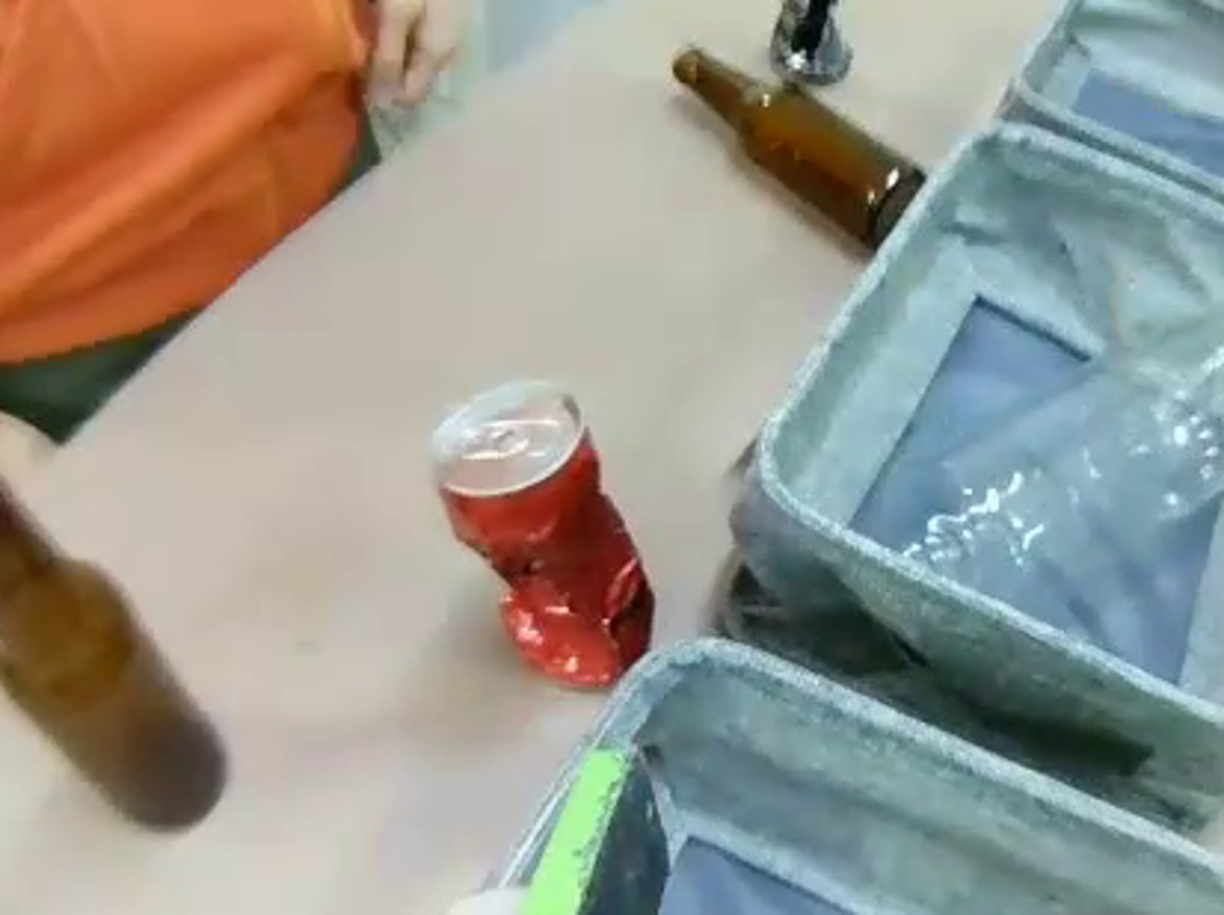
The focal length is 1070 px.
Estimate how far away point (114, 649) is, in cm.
28.0
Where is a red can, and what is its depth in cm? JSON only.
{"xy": [517, 466], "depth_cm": 32.6}
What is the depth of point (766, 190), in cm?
62.3
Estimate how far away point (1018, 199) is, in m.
0.543
